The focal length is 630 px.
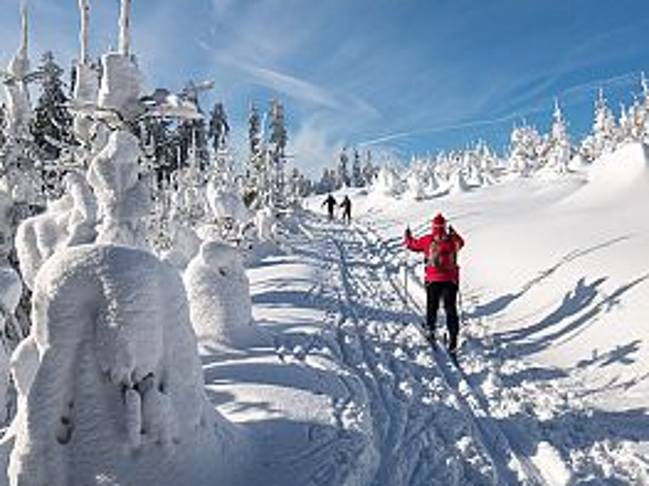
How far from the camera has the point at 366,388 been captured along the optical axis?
741 centimetres

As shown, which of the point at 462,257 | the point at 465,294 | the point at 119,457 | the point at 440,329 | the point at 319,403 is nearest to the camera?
the point at 119,457

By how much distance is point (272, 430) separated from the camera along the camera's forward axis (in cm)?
548

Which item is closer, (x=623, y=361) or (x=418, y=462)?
(x=418, y=462)

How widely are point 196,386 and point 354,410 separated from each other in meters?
2.28

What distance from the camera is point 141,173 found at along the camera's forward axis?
8.71 metres

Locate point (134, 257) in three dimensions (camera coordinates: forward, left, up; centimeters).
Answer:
(442, 125, -11)

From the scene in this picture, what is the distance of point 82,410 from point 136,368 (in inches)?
16.9

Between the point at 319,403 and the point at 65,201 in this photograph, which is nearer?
the point at 319,403

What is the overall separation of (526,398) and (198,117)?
4.89 metres

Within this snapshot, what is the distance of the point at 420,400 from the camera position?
23.0 ft

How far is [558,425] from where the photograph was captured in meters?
6.08

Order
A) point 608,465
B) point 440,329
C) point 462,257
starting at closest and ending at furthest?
point 608,465 < point 440,329 < point 462,257

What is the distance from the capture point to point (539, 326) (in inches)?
406

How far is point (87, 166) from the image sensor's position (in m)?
8.78

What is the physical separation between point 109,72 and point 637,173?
18.8 meters

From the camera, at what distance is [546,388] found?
734 cm

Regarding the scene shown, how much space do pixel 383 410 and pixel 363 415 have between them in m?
0.44

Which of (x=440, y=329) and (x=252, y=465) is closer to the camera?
(x=252, y=465)

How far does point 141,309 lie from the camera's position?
4.29 metres

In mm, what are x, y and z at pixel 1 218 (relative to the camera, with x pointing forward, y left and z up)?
(14204, 6731, 483)

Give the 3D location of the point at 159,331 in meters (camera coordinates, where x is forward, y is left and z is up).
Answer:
(4.35, 1.07, -0.61)

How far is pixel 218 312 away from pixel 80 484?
6057 millimetres
